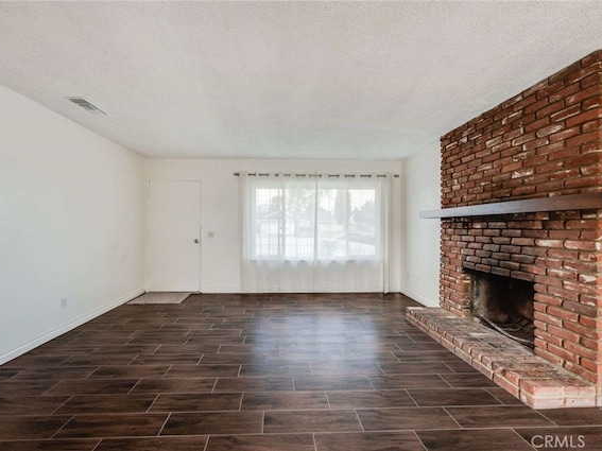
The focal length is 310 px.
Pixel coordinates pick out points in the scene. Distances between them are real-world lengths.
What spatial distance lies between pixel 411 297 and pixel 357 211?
1.64m

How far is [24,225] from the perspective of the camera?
2683 mm

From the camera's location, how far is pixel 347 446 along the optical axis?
5.49ft

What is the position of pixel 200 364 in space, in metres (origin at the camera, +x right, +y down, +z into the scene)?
(-0.86, 1.18, 2.57)

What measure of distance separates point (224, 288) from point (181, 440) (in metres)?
3.63

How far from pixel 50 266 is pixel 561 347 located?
4.47m

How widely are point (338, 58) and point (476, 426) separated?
2457 mm

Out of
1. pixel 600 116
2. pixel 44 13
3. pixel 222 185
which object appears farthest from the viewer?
pixel 222 185

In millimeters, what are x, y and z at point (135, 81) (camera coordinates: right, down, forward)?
(-1313, -1141, 2375)

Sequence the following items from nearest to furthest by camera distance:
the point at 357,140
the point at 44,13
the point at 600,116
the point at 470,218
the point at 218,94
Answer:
the point at 44,13, the point at 600,116, the point at 218,94, the point at 470,218, the point at 357,140

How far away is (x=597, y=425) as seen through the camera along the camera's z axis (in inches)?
74.4

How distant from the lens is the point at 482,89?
2636 mm

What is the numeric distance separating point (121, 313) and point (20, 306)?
1.41 m

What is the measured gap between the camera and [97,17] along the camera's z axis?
1.65m

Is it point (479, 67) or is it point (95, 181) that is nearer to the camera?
point (479, 67)

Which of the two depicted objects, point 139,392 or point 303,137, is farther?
point 303,137

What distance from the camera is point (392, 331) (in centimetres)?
342

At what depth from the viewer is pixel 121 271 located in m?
4.40

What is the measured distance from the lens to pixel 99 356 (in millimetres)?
2698

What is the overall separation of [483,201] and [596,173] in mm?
1135

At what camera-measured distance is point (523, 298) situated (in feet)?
10.0

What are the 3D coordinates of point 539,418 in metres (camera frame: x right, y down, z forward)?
(1.46, 1.18, 1.94)

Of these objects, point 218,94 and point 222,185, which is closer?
point 218,94
